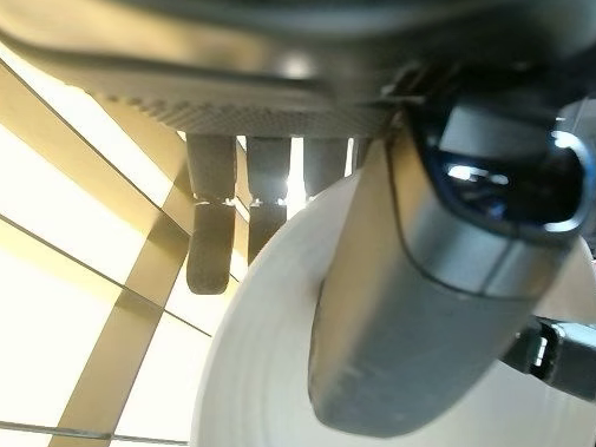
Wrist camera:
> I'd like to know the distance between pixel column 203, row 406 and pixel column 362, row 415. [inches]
about 1.7 in
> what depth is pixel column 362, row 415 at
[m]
about 0.086 m
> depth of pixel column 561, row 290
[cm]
about 13.1 cm
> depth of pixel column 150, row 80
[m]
about 0.064 m
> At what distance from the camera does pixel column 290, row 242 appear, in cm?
about 9.6 cm
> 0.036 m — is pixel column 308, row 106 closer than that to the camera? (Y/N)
N
